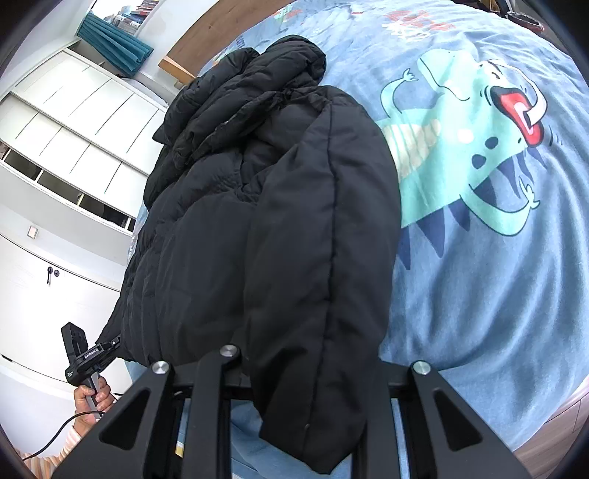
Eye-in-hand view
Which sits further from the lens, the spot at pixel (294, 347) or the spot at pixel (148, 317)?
I'd go with the spot at pixel (148, 317).
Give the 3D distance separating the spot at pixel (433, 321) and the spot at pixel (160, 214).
roughly 33.7 centimeters
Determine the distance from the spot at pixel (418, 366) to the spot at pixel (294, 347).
Close to 4.8 centimeters.
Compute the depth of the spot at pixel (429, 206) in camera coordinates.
I'd estimate 13.2 centimeters.
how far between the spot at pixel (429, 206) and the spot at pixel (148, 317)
The distance is about 28.6 centimeters.
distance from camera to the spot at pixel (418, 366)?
Roughly 6.7 centimeters.
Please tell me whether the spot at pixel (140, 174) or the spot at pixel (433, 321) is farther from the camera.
I think the spot at pixel (140, 174).
